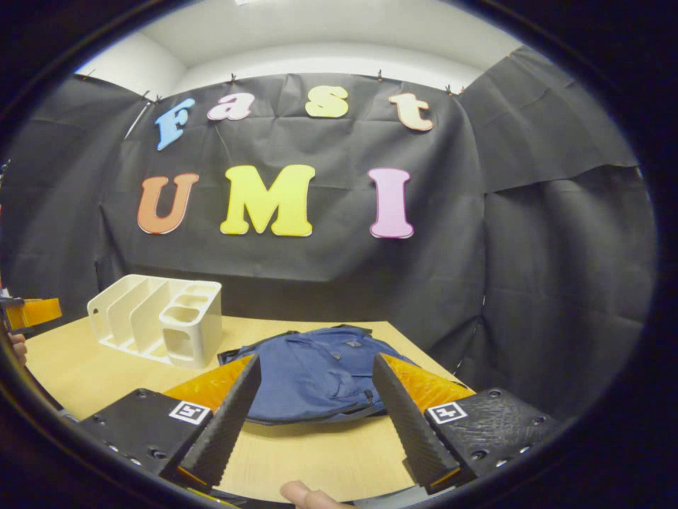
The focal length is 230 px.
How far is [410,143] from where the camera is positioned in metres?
0.85

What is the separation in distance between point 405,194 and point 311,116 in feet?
1.81

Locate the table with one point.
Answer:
(317,452)

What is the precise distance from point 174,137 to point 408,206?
1.13 meters

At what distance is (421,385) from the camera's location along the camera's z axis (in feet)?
0.31

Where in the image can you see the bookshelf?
(157,319)

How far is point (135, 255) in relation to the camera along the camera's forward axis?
28.72 inches

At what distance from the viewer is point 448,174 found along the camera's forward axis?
84.2 cm

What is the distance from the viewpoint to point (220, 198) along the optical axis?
0.81 metres

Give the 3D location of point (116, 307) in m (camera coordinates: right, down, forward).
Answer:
(-0.570, 0.139, 0.371)

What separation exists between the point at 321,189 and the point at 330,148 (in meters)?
0.21

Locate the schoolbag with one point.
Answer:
(317,375)

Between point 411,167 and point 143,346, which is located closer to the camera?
point 143,346

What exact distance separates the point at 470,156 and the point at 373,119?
0.45 meters

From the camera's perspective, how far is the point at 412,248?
2.805ft

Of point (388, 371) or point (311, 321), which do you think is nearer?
point (388, 371)

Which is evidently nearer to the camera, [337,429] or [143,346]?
[337,429]

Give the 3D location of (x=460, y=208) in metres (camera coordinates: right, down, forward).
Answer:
(0.493, -0.221, 0.836)

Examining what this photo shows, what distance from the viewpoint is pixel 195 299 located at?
0.52m

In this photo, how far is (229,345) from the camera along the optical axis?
574mm
